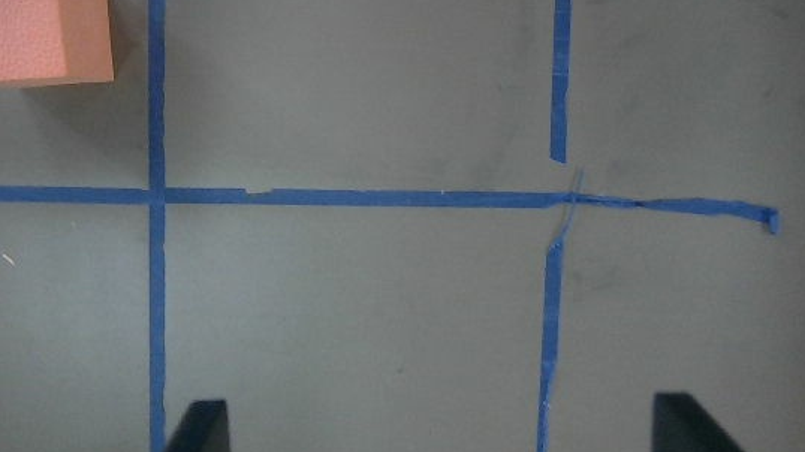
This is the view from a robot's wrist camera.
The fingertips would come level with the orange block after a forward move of 0.206 m.
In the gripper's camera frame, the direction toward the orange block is up.
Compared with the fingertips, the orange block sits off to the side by 0.197 m to the left.
